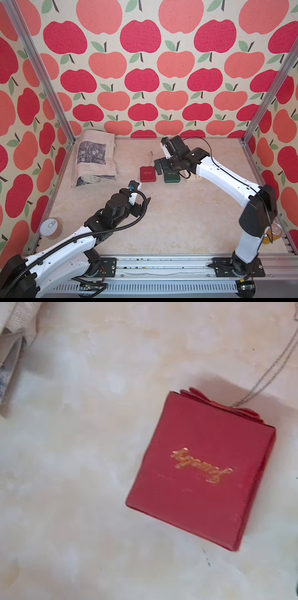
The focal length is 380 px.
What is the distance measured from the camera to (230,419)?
266mm

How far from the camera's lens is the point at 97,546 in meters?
0.314

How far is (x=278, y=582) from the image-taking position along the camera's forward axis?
0.260 metres

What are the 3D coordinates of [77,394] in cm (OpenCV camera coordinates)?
(-5.6, -4.5, 35.3)

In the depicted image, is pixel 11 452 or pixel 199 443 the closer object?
pixel 199 443

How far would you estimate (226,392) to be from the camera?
308 mm

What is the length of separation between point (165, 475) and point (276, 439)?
0.304 ft

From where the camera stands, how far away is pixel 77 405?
1.149ft

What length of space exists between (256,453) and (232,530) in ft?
0.172

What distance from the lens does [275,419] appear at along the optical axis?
0.950 ft

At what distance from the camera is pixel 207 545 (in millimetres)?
285

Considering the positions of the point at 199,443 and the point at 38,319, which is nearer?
the point at 199,443

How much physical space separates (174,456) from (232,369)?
92 mm

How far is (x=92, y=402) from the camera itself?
346 mm

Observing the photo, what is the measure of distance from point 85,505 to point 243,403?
0.151 metres

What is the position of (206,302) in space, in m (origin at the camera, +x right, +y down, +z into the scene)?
(0.053, -0.121, 0.334)

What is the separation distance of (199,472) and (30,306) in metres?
0.197

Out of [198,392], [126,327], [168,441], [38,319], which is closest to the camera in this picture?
[168,441]

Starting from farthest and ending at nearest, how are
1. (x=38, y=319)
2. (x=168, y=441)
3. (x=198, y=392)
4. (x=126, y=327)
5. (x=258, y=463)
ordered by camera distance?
1. (x=38, y=319)
2. (x=126, y=327)
3. (x=198, y=392)
4. (x=168, y=441)
5. (x=258, y=463)

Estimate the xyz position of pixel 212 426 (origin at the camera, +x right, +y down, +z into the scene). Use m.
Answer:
(0.048, -0.016, 0.270)

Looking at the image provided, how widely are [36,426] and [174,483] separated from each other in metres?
0.147

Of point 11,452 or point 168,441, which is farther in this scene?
point 11,452

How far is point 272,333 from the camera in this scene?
0.307 metres
